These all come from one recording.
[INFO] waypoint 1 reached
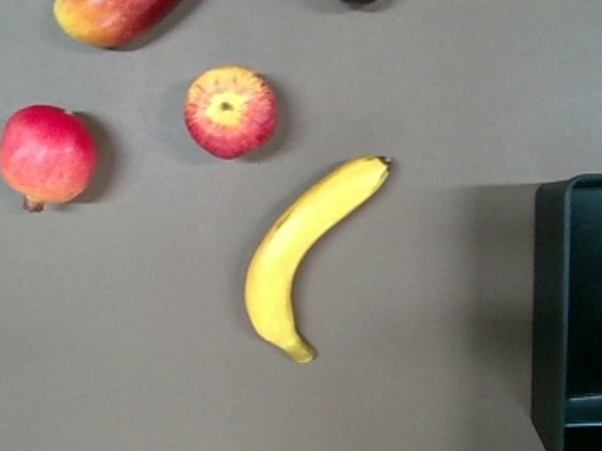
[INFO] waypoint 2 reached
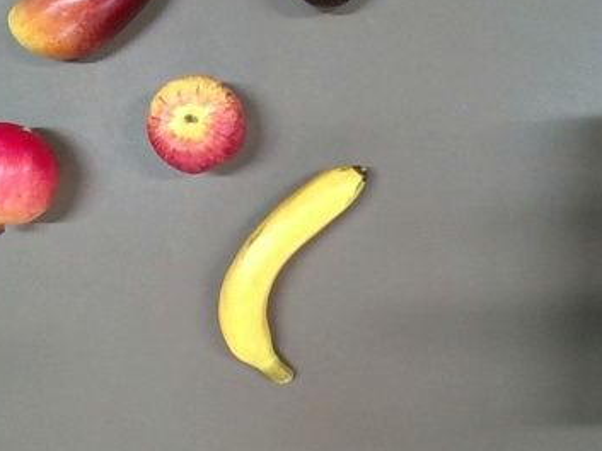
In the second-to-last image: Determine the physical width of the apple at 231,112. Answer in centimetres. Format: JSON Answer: {"value_cm": 7.1}
